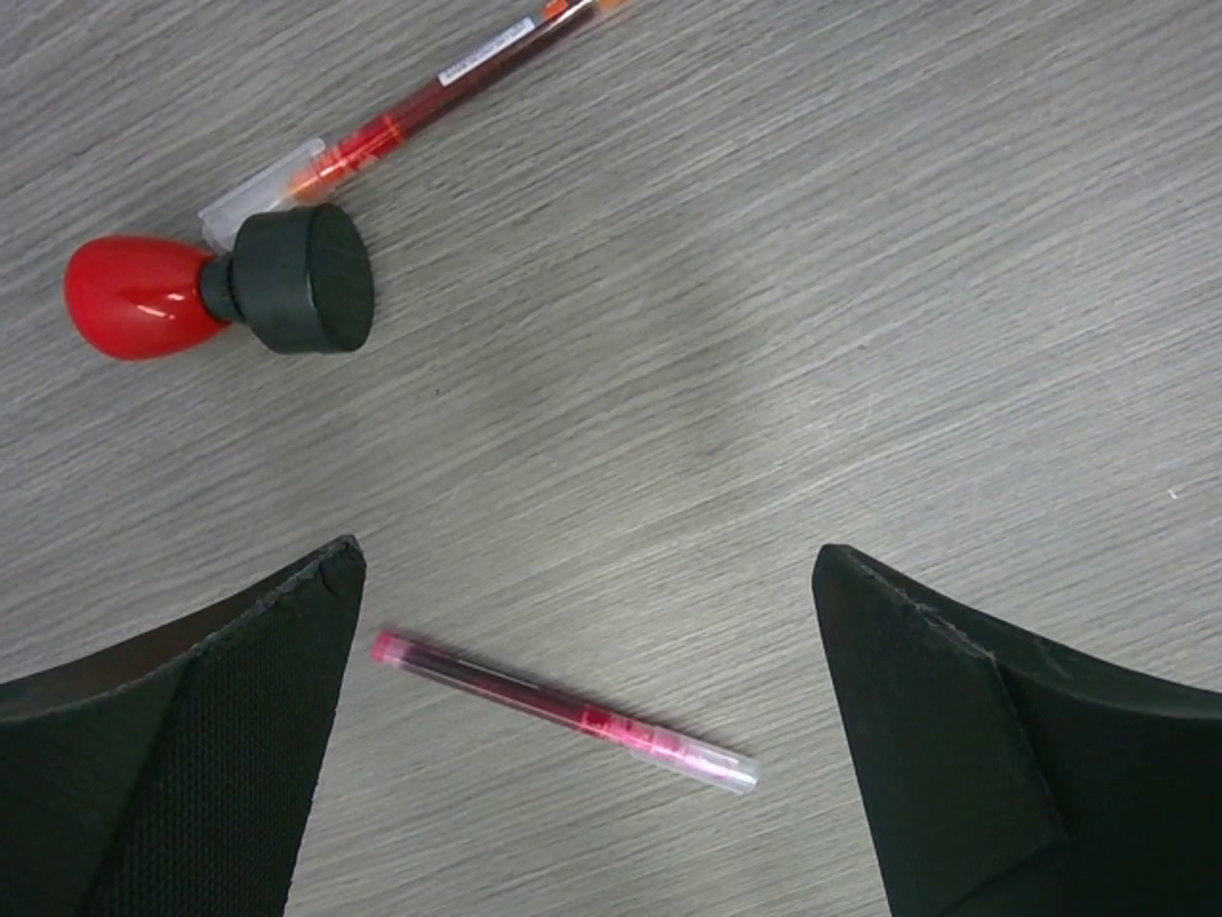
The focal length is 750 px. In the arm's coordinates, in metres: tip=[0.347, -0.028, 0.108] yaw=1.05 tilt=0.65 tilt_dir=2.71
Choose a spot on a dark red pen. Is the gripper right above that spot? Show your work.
Dark red pen: pixel (652, 744)
Where the gripper would land: (617, 453)
Offset right in the picture ≈ 0.012 m
Offset up in the picture ≈ -0.101 m
Picture right, in the arm's axes = (cos(yaw), sin(yaw)) = (cos(1.05), sin(1.05)) = (0.498, 0.867)
Picture up, in the arm's axes = (-sin(yaw), cos(yaw)) = (-0.867, 0.498)
Move = offset right × picture right + offset up × picture up = 0.012 × (0.498, 0.867) + (-0.101) × (-0.867, 0.498) = (0.094, -0.040) m
Goal = tip + move = (0.347, -0.028) + (0.094, -0.040) = (0.441, -0.068) m
Distance to move = √(0.094² + (-0.040)²) = 0.102 m
Lined up (within 0.02 m)? 0.102 ≥ 0.02, so no
